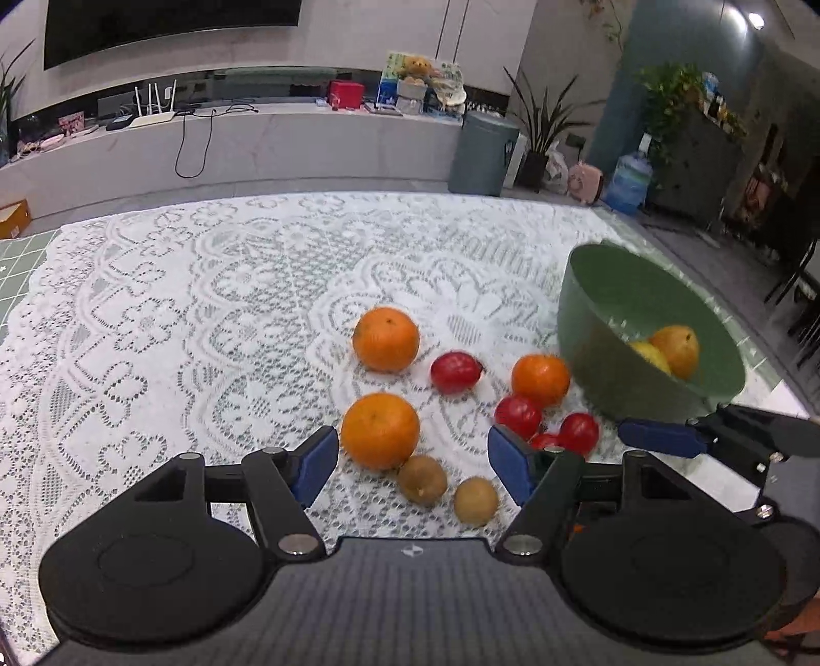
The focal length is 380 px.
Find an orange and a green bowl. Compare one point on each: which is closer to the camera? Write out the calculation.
Orange: pixel (381, 430), depth ≈ 20.4 cm
Green bowl: pixel (604, 328), depth ≈ 23.7 cm
Comparison: 20.4 < 23.7
Closer to the camera: orange
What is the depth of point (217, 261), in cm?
34.0
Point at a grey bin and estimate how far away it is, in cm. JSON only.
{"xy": [484, 153], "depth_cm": 150.8}
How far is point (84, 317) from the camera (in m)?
0.250
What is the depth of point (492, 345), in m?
0.322
